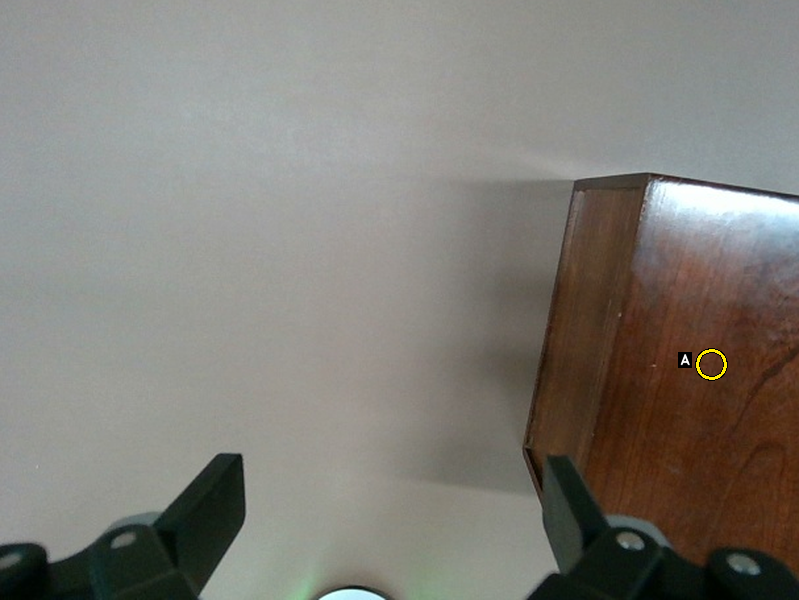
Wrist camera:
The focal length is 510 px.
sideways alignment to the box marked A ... Right: 24.6 cm.
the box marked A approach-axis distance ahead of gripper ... 25.4 cm.
